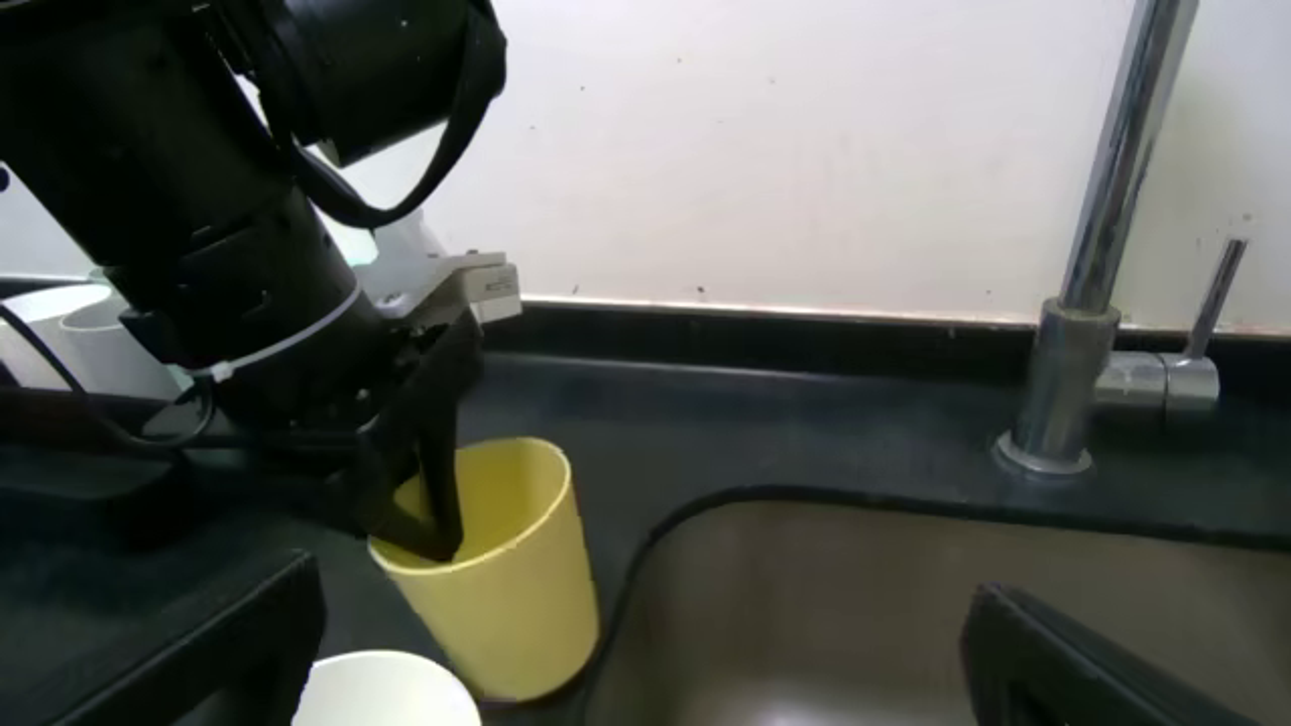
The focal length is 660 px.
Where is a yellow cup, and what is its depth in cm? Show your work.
Position in the image: (507, 575)
Opposite edges: (429, 629), (580, 516)
Size in pixels = √((580 − 429)² + (629 − 516)²) = 189 px
Physical size ≈ 6.7 cm
Depth = focal length × physical size ÷ size in pixels = 660 × 6.7 ÷ 189 = 23.4 cm
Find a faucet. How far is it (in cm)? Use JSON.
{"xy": [1100, 265], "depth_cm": 35.3}
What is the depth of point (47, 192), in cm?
16.1
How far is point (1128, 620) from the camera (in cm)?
35.8
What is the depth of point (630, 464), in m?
0.408
